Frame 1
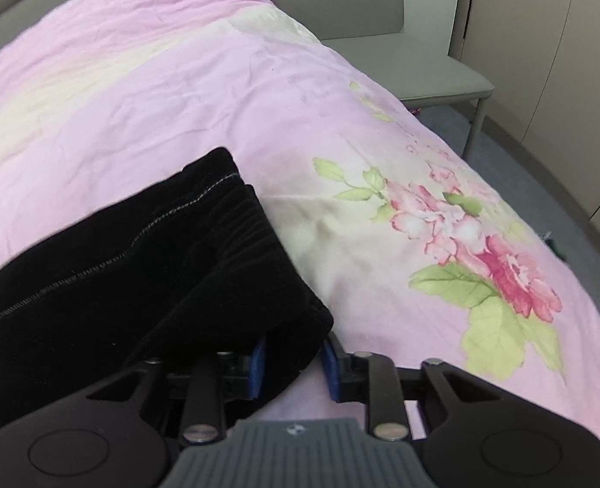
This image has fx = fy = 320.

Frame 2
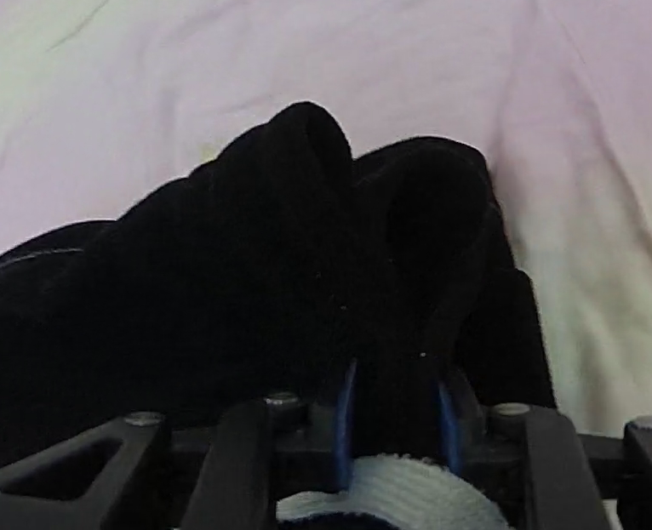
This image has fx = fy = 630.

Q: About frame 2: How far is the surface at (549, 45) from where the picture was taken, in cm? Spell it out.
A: twenty-five centimetres
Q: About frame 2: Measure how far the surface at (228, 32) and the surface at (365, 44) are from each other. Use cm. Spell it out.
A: twelve centimetres
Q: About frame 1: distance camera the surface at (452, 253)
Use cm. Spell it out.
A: eighteen centimetres
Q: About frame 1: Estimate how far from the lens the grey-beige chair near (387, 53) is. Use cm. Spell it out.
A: seventy-four centimetres
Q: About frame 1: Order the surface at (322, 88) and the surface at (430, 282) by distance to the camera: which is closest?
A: the surface at (430, 282)
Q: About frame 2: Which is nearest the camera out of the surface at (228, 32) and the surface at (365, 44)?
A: the surface at (365, 44)
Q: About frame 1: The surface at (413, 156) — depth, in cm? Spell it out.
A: twenty-five centimetres
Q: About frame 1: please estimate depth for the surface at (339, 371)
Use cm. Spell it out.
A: ten centimetres
